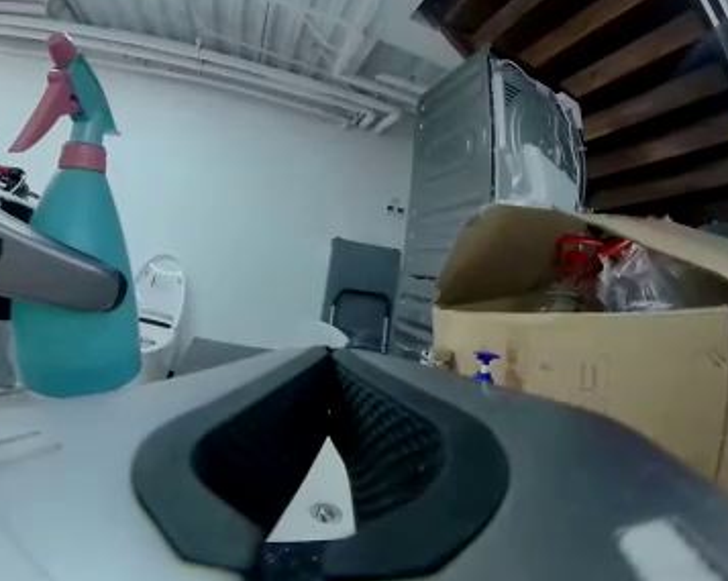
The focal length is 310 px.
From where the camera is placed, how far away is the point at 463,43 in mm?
1433

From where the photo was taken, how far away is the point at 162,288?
2.064 m

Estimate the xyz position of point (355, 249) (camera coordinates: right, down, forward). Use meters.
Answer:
(-0.064, -0.328, 2.524)

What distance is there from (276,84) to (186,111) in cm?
82.6

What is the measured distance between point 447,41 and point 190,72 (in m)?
2.047

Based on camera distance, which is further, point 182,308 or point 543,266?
point 182,308

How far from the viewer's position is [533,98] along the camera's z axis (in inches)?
35.96

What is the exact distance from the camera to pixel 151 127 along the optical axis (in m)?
1.904

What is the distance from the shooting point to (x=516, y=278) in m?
0.725

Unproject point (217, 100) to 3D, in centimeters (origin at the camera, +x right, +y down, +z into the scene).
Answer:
(-124.7, -155.2, 208.3)

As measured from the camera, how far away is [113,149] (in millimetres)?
1809

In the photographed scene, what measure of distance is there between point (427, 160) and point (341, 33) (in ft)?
4.908

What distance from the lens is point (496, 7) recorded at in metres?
1.177

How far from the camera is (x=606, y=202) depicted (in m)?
1.789

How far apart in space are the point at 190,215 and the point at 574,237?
2.377 meters

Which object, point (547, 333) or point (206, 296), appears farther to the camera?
point (206, 296)

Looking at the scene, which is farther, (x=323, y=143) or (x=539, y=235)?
(x=323, y=143)

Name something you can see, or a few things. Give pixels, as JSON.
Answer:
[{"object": "small pump bottle", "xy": [488, 376]}, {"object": "open cardboard box", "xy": [633, 319]}, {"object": "spray bottle", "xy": [66, 343]}]
